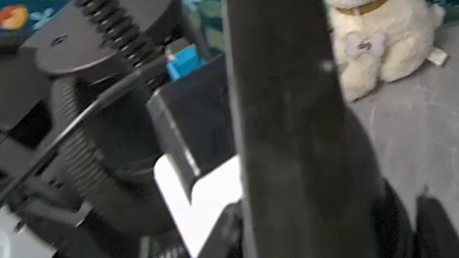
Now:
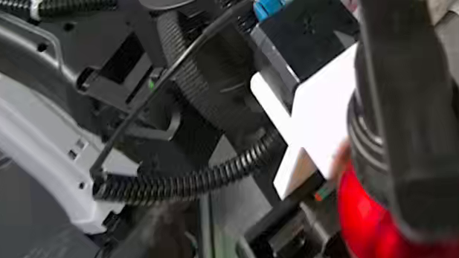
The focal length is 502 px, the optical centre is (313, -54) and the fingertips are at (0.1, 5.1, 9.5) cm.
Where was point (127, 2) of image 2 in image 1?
[25, 59]
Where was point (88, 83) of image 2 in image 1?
out of view
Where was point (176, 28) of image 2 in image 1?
[72, 98]
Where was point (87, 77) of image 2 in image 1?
out of view
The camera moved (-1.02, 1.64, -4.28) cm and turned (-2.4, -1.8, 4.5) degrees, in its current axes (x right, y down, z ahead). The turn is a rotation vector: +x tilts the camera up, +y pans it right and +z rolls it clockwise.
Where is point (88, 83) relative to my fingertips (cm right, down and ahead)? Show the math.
In image 1: out of view, so can't triangulate
Depth by eye ≈ 31.7 cm
Right of the camera ≈ -14.3 cm
Down from the camera ≈ 8.1 cm
Offset = (right, down, depth) - fingertips = (-14.3, 8.1, 31.7) - (0.1, 5.1, 9.5) = (-14.4, 3.0, 22.2) cm
Between the fingers? no
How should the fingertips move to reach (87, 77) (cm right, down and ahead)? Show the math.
In image 1: out of view, so can't triangulate
Depth by eye ≈ 31.9 cm
Right of the camera ≈ -14.5 cm
Down from the camera ≈ 7.8 cm
Offset = (right, down, depth) - fingertips = (-14.5, 7.8, 31.9) - (0.1, 5.1, 9.5) = (-14.6, 2.7, 22.4) cm
Between the fingers? no
